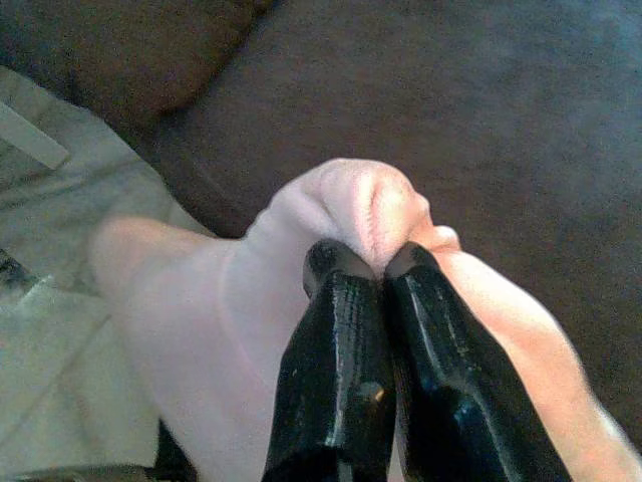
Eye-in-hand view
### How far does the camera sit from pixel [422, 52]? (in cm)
29.4 centimeters

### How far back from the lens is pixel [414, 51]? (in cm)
29.5 centimeters

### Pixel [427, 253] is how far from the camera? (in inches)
3.3 inches

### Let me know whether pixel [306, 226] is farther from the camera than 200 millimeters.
nope

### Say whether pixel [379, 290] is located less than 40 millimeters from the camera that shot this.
nope

